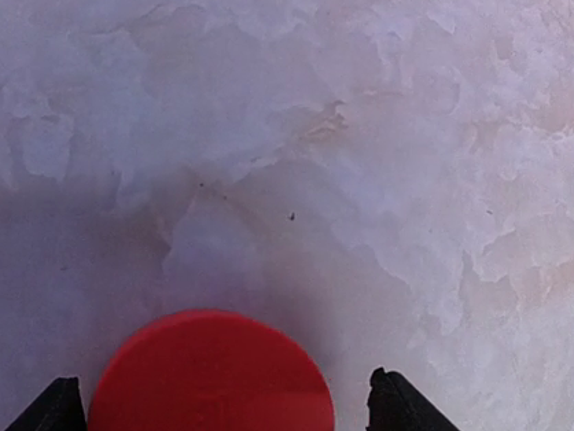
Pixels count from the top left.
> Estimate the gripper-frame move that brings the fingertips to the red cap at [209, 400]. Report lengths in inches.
left by 0.1, then up by 0.4, then back by 0.3
